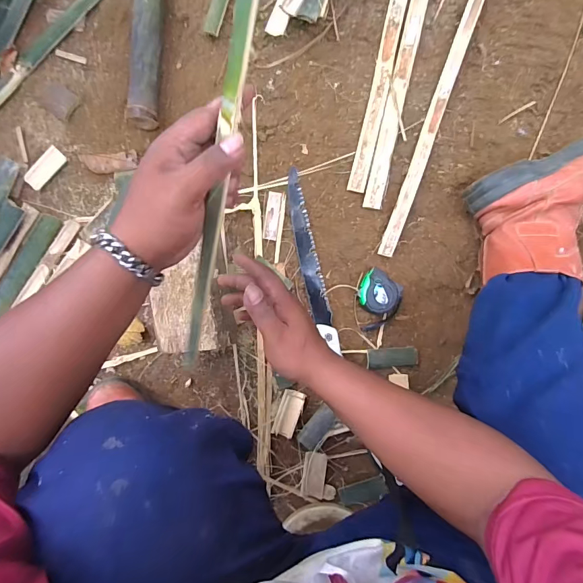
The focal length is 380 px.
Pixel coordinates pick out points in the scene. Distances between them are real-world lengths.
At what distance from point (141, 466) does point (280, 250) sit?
0.49 meters

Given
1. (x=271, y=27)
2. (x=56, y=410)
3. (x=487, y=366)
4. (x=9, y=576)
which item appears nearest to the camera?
(x=9, y=576)

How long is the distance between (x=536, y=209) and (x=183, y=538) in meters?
0.63

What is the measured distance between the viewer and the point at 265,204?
2.273 feet

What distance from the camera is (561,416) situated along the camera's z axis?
0.43m

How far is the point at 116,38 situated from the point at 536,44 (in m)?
0.74

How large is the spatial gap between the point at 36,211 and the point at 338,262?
552 millimetres

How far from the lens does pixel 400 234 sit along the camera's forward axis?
0.69m

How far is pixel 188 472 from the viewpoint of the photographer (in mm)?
271

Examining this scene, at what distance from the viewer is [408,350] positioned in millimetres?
679

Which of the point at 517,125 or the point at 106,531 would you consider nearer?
the point at 106,531

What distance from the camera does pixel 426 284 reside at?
2.306 feet

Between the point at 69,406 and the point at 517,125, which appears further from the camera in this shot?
the point at 517,125

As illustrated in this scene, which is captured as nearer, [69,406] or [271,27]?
[69,406]

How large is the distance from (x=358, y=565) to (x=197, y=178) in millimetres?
336

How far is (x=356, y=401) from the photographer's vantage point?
0.38 m

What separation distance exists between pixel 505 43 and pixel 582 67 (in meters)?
0.14

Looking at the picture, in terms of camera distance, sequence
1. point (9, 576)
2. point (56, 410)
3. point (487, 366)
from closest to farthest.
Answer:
point (9, 576), point (56, 410), point (487, 366)

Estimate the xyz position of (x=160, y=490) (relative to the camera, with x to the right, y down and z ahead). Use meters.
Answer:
(-0.089, 0.135, 0.255)

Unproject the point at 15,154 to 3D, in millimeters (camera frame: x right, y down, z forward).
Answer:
(-500, -248, 707)

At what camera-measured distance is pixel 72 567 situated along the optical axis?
224mm

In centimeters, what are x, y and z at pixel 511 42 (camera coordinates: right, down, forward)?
(39.1, -44.0, 69.6)

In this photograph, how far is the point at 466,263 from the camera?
0.70 m
